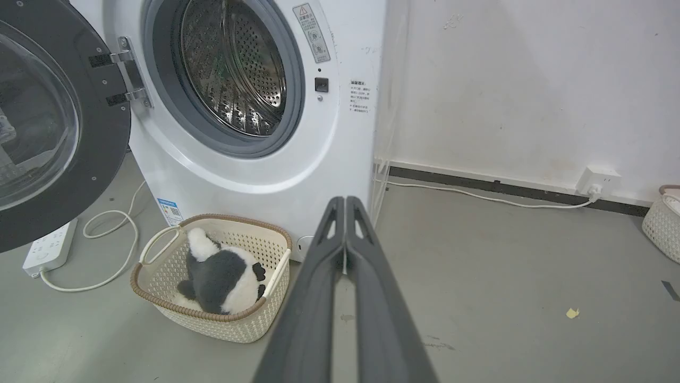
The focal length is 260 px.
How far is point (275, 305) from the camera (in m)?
0.549
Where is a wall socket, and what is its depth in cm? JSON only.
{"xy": [598, 176], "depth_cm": 80.9}
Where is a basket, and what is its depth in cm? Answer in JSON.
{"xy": [256, 235], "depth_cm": 64.6}
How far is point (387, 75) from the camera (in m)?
0.435
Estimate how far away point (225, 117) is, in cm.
59.9
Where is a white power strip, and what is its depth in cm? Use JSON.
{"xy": [48, 253], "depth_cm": 71.6}
